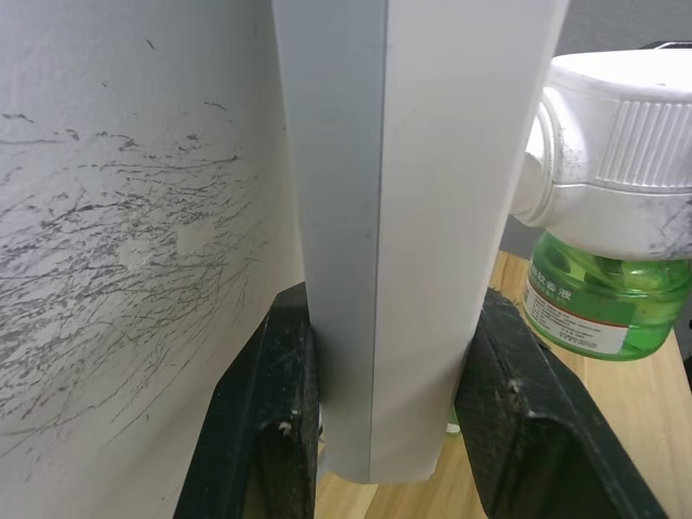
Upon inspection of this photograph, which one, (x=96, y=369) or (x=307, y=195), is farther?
(x=96, y=369)

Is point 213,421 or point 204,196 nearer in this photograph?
point 213,421

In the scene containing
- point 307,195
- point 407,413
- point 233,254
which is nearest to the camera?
point 307,195

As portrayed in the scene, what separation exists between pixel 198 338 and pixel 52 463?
0.039 metres

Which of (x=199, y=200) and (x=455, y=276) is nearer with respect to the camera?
(x=455, y=276)

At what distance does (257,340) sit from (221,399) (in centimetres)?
1.1

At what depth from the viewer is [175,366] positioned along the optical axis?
107 mm

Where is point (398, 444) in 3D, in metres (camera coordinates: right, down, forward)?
(0.011, 0.040, 0.090)

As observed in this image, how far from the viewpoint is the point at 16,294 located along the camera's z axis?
0.068 m

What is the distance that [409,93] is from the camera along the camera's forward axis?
0.053m

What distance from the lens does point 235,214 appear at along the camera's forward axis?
108 millimetres

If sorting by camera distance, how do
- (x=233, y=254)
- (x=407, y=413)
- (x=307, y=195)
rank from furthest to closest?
(x=233, y=254)
(x=407, y=413)
(x=307, y=195)

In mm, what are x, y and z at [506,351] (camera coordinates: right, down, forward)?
(24, 14, 64)

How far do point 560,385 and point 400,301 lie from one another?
0.084ft

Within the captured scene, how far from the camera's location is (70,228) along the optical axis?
7.2 cm

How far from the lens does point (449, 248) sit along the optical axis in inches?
2.40

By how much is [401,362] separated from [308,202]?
0.104 ft

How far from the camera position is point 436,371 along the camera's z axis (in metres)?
0.074

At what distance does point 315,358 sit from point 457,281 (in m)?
0.027

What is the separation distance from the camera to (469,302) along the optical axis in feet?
0.218

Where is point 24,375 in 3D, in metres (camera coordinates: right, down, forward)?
(-0.056, 0.021, 0.074)

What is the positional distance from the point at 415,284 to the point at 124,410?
0.076 metres

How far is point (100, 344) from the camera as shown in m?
0.086
